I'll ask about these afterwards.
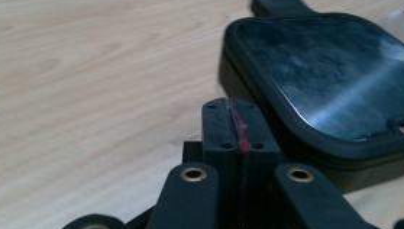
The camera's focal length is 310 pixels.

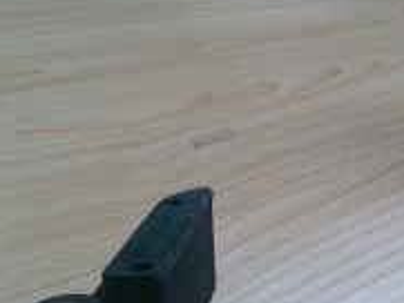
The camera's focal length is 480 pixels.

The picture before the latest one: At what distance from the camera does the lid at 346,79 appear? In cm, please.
10.2 cm
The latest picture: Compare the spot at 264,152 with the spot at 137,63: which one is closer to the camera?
the spot at 264,152
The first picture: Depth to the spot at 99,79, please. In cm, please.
22.0 cm
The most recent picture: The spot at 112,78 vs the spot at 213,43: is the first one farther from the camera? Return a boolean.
false
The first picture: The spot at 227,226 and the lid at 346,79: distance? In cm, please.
6.1 cm
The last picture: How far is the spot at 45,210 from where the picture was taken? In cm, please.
20.0 cm
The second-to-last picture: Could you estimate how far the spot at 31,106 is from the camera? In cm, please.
19.3 cm
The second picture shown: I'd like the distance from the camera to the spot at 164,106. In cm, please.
26.5 cm
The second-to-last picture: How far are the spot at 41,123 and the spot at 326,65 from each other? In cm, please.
16.0 cm
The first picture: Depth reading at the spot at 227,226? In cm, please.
8.3 cm
